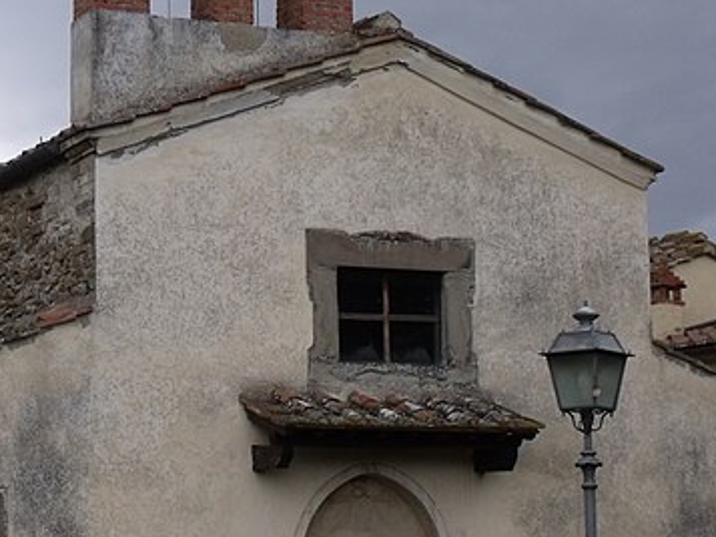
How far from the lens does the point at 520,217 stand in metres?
19.1

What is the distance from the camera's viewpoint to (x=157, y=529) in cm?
1705

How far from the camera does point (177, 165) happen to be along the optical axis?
57.7 feet

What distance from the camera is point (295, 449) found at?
57.8 ft

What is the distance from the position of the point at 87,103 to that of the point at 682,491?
6.51 metres

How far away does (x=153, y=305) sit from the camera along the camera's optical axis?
17.3 metres

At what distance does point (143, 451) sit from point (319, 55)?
12.9 ft

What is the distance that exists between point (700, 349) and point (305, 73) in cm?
1005

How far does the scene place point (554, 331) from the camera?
19.0 meters

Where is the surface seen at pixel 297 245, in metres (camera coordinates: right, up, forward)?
(-0.52, 0.20, 18.00)

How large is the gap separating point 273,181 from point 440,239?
5.51ft

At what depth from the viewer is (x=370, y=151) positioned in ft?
60.5

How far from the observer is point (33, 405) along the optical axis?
1656cm

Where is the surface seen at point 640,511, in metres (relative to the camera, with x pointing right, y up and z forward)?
(2.56, -2.21, 19.00)

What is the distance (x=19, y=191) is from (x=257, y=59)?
99.8 inches

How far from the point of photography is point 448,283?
1863 cm

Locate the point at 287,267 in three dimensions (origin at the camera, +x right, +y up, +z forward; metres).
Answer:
(-0.61, 0.01, 17.94)

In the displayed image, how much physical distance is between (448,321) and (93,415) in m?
3.53
